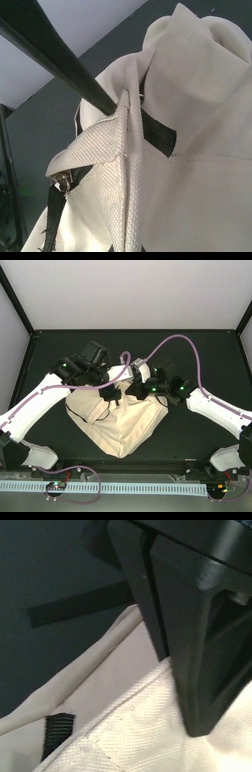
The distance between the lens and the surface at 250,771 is 14 centimeters.
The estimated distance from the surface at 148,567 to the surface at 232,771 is 10 centimeters.
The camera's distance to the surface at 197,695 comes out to 11 centimeters.
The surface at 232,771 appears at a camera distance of 14 centimeters.
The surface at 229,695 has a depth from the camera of 12 centimeters.
